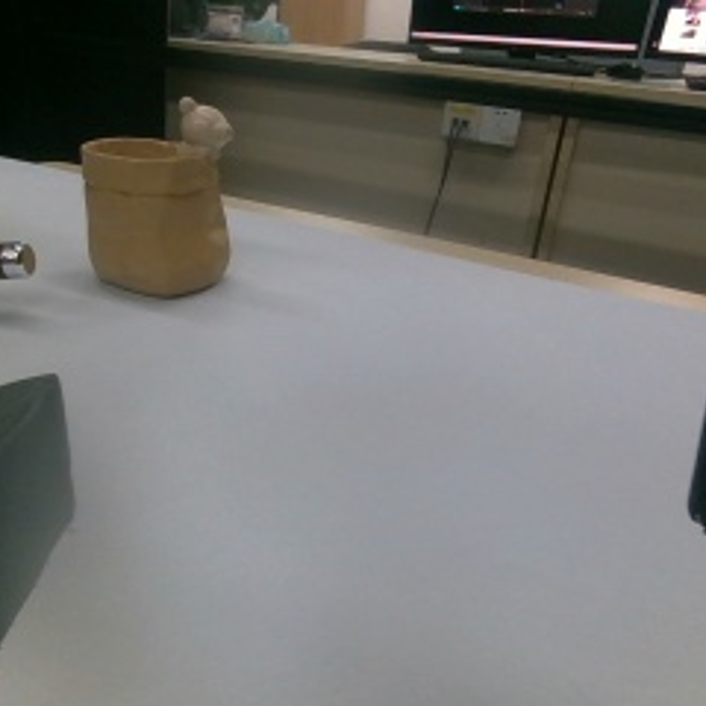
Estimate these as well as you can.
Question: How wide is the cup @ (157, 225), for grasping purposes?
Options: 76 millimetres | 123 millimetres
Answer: 76 millimetres

